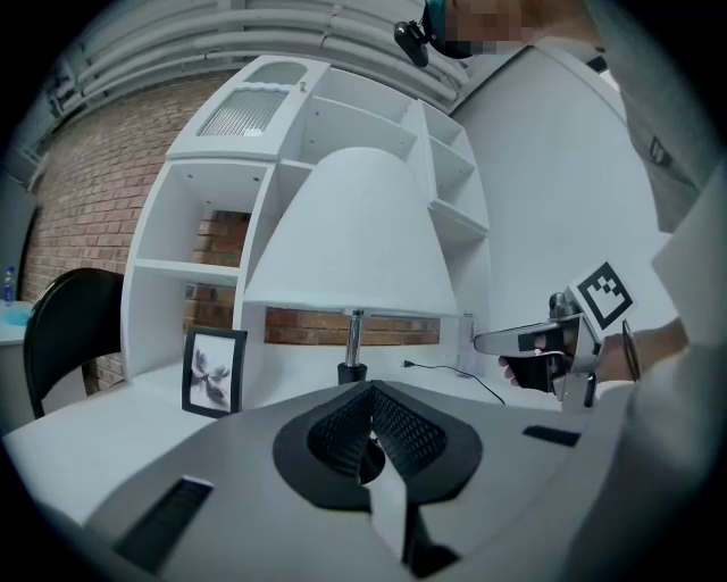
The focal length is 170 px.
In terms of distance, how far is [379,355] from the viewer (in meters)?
0.593

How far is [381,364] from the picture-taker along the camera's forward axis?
590 millimetres

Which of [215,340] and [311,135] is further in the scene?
[311,135]

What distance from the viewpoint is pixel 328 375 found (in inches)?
19.07

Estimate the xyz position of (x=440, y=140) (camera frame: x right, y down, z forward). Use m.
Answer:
(0.391, -0.803, 0.686)

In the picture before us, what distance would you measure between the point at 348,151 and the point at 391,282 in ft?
0.457

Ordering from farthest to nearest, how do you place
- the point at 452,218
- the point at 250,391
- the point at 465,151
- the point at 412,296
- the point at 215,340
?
the point at 465,151 > the point at 452,218 > the point at 250,391 > the point at 215,340 > the point at 412,296

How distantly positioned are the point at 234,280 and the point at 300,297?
1.017ft

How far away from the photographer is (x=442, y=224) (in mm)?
516

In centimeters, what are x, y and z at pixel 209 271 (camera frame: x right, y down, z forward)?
(-27.6, -3.8, 24.0)

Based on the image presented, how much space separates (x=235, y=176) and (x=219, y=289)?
37.3 centimetres

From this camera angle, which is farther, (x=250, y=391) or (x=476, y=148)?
(x=476, y=148)

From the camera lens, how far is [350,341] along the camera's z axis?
0.186 metres

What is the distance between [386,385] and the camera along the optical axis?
0.097 metres

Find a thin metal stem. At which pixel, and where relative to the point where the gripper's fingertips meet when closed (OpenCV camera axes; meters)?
(354, 331), offset (-0.020, -0.010, 0.077)

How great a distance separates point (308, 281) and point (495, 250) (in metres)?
0.806

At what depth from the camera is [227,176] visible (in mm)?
292

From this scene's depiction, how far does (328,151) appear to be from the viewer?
1.847 ft
